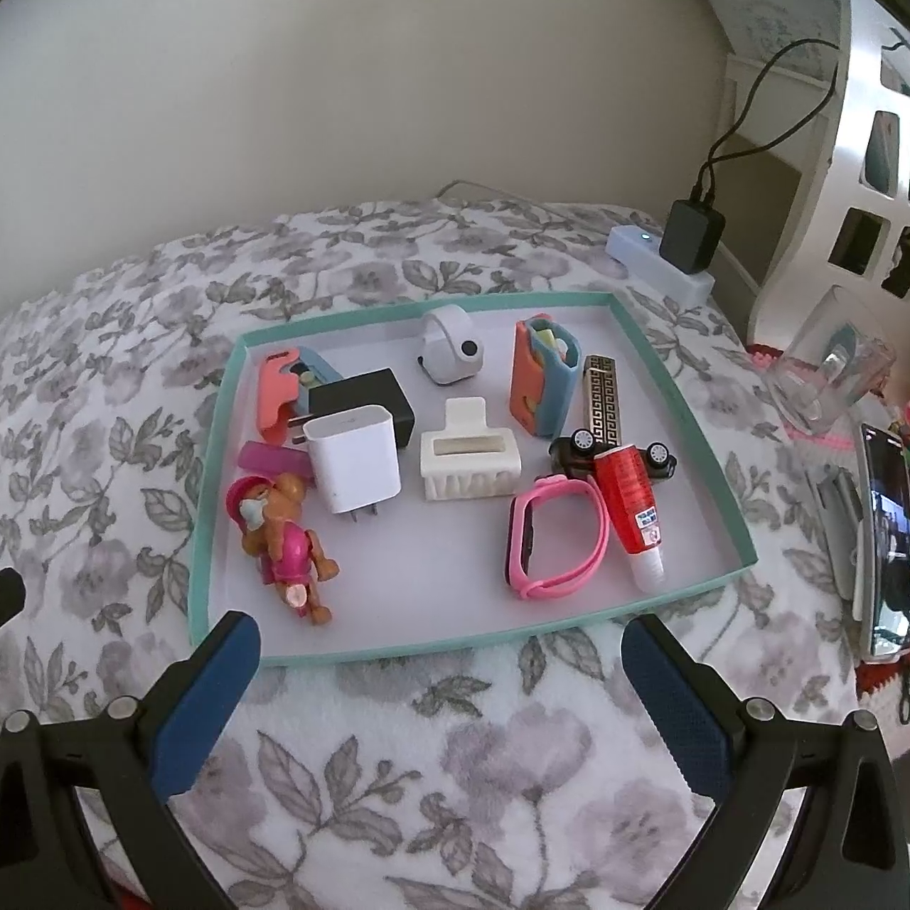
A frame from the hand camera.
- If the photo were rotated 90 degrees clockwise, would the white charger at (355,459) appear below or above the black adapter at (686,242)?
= above
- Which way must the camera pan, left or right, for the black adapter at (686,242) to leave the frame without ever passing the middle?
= left
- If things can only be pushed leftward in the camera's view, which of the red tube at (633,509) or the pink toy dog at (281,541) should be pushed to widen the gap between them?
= the pink toy dog
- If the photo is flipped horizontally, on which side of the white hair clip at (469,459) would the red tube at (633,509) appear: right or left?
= left
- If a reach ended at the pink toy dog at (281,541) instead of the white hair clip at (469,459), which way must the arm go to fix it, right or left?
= right
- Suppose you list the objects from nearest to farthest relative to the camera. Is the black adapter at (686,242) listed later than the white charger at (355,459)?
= yes
